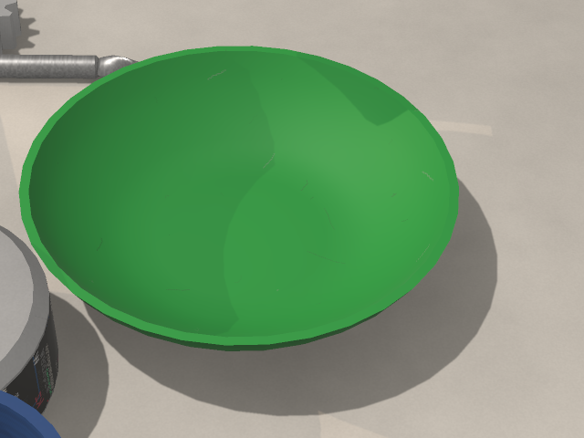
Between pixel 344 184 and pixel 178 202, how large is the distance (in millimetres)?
57

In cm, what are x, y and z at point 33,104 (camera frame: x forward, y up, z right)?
(45.6, 4.3, -9.7)

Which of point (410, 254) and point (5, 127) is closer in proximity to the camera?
point (410, 254)

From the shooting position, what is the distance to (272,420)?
357 millimetres

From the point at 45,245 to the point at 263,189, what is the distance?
0.09 m

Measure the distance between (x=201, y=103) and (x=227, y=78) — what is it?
0.01 m

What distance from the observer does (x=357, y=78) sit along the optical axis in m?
0.43

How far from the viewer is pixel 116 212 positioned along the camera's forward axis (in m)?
0.41

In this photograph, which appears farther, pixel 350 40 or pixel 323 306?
pixel 350 40

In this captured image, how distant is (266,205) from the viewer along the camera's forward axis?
16.37 inches

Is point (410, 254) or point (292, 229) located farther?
point (292, 229)

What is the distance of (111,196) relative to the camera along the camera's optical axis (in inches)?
16.17

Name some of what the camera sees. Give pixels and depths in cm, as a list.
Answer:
- bowl [239, 197]: 41.8 cm

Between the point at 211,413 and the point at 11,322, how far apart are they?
6.5 centimetres

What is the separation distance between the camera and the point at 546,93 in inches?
18.57

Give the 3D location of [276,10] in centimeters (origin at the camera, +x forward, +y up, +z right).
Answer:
(50.5, 8.6, -0.7)

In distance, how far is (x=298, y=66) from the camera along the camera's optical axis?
433mm

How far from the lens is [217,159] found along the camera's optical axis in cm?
43.1
